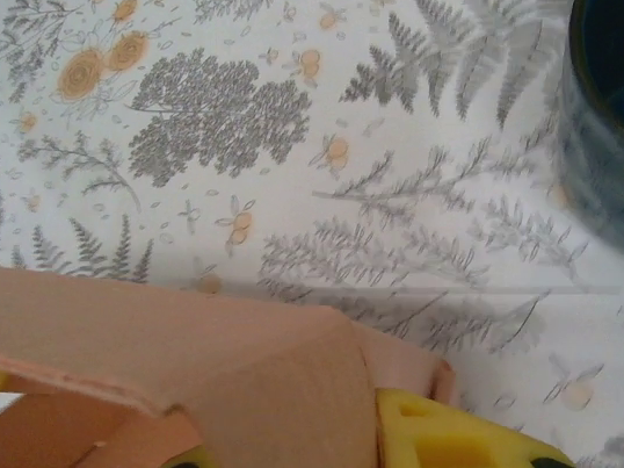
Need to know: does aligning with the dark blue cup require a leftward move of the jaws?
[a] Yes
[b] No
b
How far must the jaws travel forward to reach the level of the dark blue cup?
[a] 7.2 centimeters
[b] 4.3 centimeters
b
